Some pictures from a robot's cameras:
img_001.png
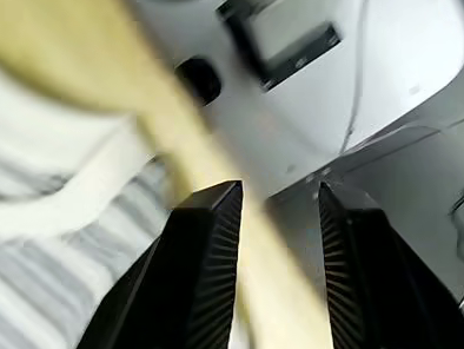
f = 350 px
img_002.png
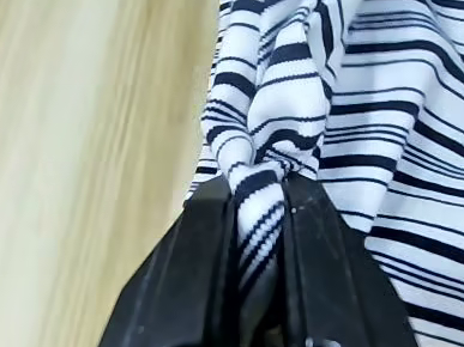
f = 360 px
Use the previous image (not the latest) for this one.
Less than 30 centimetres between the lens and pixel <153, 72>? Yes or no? Yes
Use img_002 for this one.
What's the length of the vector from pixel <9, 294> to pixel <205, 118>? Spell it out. Sixteen centimetres
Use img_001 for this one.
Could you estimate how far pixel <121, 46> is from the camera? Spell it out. Fourteen centimetres
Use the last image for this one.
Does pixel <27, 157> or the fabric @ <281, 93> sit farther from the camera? Pixel <27, 157>
